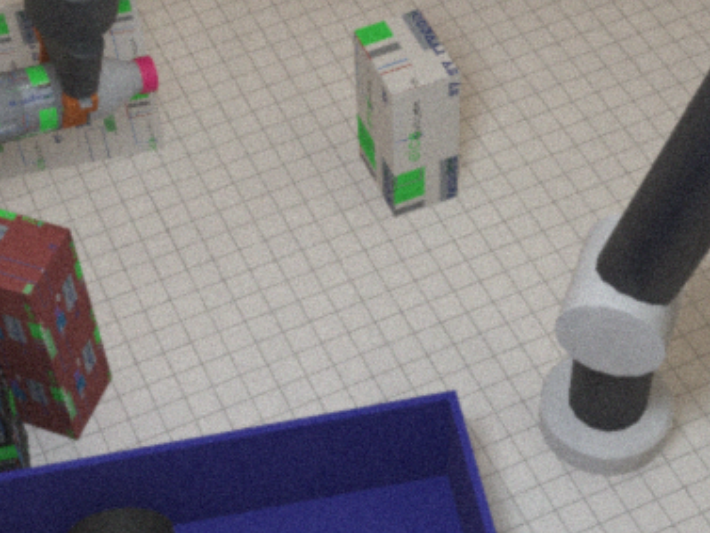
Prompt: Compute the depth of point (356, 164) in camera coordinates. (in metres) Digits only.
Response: 1.56

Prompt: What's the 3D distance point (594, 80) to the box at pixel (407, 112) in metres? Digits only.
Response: 0.29

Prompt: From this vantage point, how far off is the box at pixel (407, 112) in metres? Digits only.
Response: 1.41

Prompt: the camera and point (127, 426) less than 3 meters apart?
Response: yes

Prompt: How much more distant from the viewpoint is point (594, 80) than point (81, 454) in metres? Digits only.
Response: 0.25

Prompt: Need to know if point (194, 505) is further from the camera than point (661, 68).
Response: no

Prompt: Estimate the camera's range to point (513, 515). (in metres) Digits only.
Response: 1.32

